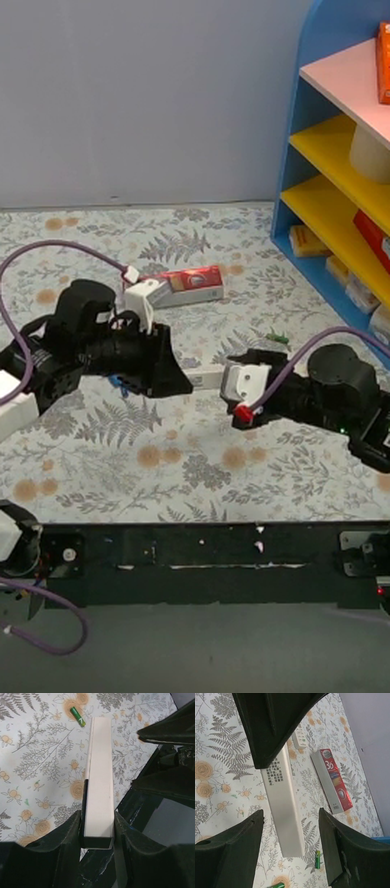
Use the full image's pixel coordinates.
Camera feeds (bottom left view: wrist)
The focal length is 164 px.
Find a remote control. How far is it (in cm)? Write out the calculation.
Pixel: (99, 776)
Endpoints: (84, 783), (112, 783)
Span in pixels = 112 - 84 = 28 px
Real span: about 2.3 cm
Distance = focal length * real span / span in pixels = 164 * 2.3 / 28 = 13.5 cm
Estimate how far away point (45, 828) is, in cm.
31.2
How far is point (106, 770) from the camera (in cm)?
14.4
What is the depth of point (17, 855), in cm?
3.4
